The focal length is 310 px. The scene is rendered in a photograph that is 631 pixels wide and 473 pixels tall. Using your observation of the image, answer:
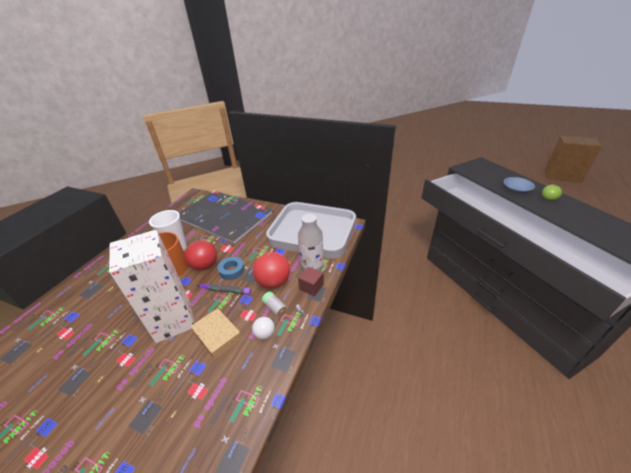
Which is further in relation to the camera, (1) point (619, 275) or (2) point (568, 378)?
(2) point (568, 378)

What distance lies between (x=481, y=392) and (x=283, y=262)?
1139 millimetres

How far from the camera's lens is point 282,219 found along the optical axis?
851 millimetres

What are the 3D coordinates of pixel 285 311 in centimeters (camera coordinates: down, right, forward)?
(14.7, -5.9, 60.6)

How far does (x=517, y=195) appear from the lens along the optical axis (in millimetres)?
1297

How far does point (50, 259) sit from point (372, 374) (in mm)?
1892

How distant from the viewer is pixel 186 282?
690 millimetres

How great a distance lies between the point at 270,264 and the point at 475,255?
1257mm

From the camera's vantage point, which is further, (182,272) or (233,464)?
(182,272)

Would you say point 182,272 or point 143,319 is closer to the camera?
point 143,319

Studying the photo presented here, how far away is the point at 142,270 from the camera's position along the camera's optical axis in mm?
478

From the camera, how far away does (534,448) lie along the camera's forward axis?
1.112 m

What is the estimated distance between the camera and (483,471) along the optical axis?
42.02 inches

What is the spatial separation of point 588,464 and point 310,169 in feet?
4.634

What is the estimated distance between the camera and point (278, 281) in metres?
0.627

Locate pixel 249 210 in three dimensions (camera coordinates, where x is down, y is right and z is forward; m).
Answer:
(-0.073, -0.187, 0.883)

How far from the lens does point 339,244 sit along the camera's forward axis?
76.2 centimetres

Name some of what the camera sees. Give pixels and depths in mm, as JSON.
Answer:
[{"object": "bottle", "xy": [311, 243], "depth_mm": 637}, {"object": "ball", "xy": [263, 328], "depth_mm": 546}, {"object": "book", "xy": [225, 216], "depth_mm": 867}, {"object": "box", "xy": [151, 284], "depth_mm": 500}]
